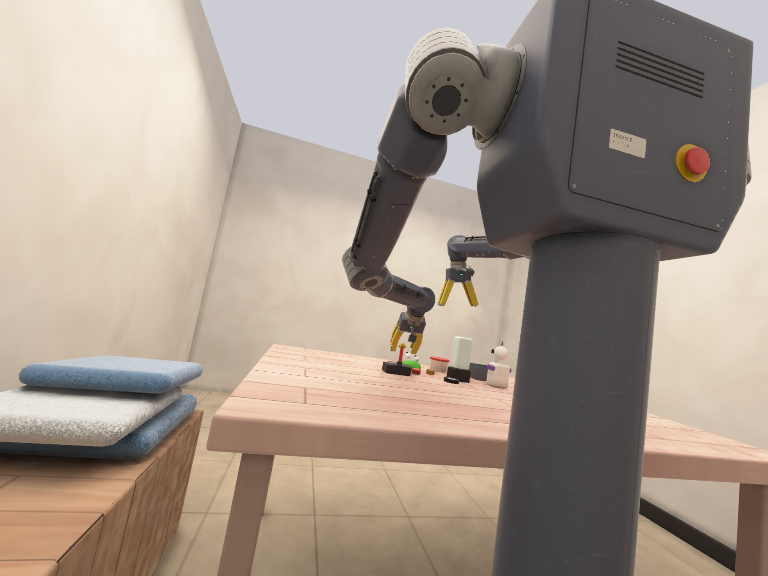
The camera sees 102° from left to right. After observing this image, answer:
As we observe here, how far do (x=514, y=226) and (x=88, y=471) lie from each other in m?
1.065

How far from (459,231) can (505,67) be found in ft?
10.856

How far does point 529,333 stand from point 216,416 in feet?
1.644

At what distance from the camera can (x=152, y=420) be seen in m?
0.906

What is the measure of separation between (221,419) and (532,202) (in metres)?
0.566

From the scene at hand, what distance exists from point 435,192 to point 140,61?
2.735 metres

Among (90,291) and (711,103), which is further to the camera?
(90,291)

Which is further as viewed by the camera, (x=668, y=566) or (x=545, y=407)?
(x=668, y=566)

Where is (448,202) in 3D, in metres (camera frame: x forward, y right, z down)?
(3.608, 0.744, -0.986)

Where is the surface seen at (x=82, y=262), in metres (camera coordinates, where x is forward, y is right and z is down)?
(1.322, -1.275, -0.108)

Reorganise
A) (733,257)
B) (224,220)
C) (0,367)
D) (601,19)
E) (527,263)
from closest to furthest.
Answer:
(601,19) < (0,367) < (733,257) < (224,220) < (527,263)

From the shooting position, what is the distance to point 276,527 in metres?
1.295

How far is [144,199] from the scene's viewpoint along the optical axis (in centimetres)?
168.6

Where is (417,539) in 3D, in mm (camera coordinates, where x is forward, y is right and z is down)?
(1368, 146, 1100)

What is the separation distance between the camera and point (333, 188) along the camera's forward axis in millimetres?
3288

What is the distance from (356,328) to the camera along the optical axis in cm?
326.3

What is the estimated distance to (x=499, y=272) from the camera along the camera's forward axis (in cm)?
372.0

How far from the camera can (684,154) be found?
37.9cm

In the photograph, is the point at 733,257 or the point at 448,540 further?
the point at 733,257

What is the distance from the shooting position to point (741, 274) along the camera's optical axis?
1.726 metres

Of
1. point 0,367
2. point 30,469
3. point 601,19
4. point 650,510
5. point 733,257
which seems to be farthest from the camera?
point 650,510

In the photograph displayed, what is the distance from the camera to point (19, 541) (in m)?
0.526

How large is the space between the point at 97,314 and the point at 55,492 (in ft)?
3.647
